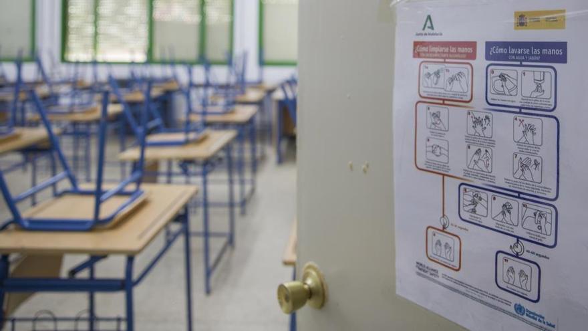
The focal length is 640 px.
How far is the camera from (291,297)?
2.71 ft

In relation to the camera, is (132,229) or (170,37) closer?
(132,229)

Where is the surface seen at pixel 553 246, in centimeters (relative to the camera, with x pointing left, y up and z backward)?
(-22, -7, -54)

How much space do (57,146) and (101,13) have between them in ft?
24.6

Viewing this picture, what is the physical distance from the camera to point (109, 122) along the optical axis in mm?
5730

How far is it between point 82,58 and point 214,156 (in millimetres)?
6307

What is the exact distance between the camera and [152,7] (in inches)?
345

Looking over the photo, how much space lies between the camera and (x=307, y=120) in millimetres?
844

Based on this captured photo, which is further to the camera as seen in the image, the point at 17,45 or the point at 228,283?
the point at 17,45

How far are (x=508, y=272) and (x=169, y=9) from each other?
8.68m

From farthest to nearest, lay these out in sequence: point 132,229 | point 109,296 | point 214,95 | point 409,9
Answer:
point 214,95 → point 109,296 → point 132,229 → point 409,9

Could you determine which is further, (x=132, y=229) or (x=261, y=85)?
(x=261, y=85)

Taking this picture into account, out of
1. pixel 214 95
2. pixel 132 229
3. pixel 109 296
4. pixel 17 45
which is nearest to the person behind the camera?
pixel 132 229

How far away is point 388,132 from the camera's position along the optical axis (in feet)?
2.26

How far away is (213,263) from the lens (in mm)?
3426

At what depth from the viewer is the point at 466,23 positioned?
0.58m

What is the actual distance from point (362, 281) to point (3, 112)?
7.10 metres

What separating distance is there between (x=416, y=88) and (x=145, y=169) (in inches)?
103

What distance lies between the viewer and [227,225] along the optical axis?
4191 millimetres

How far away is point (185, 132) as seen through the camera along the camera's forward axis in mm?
3180

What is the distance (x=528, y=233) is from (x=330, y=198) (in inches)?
11.8

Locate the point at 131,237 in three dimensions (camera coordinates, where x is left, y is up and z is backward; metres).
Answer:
(0.43, -0.19, -1.67)

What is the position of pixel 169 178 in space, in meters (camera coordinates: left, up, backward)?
(0.70, -0.07, -3.55)
